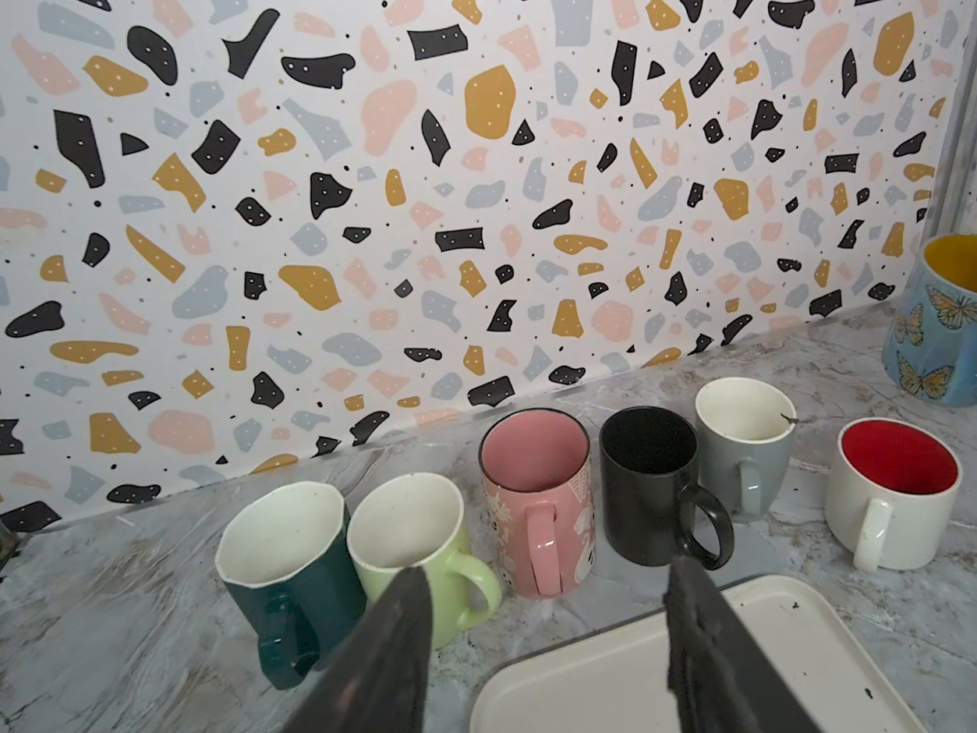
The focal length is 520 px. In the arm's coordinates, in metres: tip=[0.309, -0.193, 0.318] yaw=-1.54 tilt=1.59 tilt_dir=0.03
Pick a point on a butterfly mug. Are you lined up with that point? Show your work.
Butterfly mug: pixel (944, 324)
Where the gripper would land if it went straight down: below the image
Offset right in the image ≈ 0.300 m
Offset up in the image ≈ 0.291 m
Image right, in the arm's axes = (cos(yaw), sin(yaw)) = (cos(-1.54), sin(-1.54)) = (0.031, -1.000)
Image up, in the arm's axes = (-sin(yaw), cos(yaw)) = (1.000, 0.031)
Move = offset right × image right + offset up × image up = 0.300 × (0.031, -1.000) + 0.291 × (1.000, 0.031) = (0.300, -0.291) m
Goal = tip + move = (0.309, -0.193) + (0.300, -0.291) = (0.609, -0.484) m
Length of the move = √(0.300² + (-0.291)²) = 0.418 m
Lined up (within 0.02 m)? 0.418 ≥ 0.02, so no
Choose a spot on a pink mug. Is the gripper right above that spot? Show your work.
Pink mug: pixel (537, 493)
Where the gripper would land if it went straight down: below the image
Offset right in the image ≈ -0.018 m
Offset up in the image ≈ 0.216 m
Image right, in the arm's axes = (cos(yaw), sin(yaw)) = (cos(-1.54), sin(-1.54)) = (0.031, -1.000)
Image up, in the arm's axes = (-sin(yaw), cos(yaw)) = (1.000, 0.031)
Move = offset right × image right + offset up × image up = -0.018 × (0.031, -1.000) + 0.216 × (1.000, 0.031) = (0.215, 0.025) m
Goal = tip + move = (0.309, -0.193) + (0.215, 0.025) = (0.524, -0.168) m
Length of the move = √(0.215² + 0.025²) = 0.216 m
Lined up (within 0.02 m)? 0.216 ≥ 0.02, so no
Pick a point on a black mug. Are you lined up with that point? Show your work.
Black mug: pixel (651, 477)
Where the gripper would land if it went straight down: below the image
Offset right in the image ≈ 0.068 m
Offset up in the image ≈ 0.246 m
Image right, in the arm's axes = (cos(yaw), sin(yaw)) = (cos(-1.54), sin(-1.54)) = (0.031, -1.000)
Image up, in the arm's axes = (-sin(yaw), cos(yaw)) = (1.000, 0.031)
Move = offset right × image right + offset up × image up = 0.068 × (0.031, -1.000) + 0.246 × (1.000, 0.031) = (0.248, -0.060) m
Goal = tip + move = (0.309, -0.193) + (0.248, -0.060) = (0.557, -0.253) m
Length of the move = √(0.248² + (-0.060)²) = 0.255 m
Lined up (within 0.02 m)? 0.255 ≥ 0.02, so no
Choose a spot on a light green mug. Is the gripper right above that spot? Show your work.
Light green mug: pixel (407, 525)
Where the gripper would land if it went straight down: below the image
Offset right in the image ≈ -0.126 m
Offset up in the image ≈ 0.243 m
Image right, in the arm's axes = (cos(yaw), sin(yaw)) = (cos(-1.54), sin(-1.54)) = (0.031, -1.000)
Image up, in the arm's axes = (-sin(yaw), cos(yaw)) = (1.000, 0.031)
Move = offset right × image right + offset up × image up = -0.126 × (0.031, -1.000) + 0.243 × (1.000, 0.031) = (0.239, 0.134) m
Goal = tip + move = (0.309, -0.193) + (0.239, 0.134) = (0.548, -0.059) m
Length of the move = √(0.239² + 0.134²) = 0.274 m
Lined up (within 0.02 m)? 0.274 ≥ 0.02, so no
